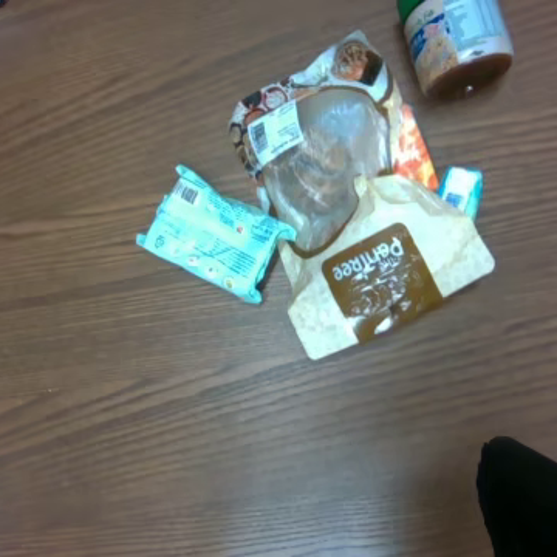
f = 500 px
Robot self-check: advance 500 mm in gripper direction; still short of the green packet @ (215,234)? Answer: Nope.
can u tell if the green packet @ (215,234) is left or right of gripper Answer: left
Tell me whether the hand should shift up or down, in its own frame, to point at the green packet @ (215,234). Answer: down
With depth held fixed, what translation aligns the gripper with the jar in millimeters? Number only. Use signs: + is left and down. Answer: (-151, -76)
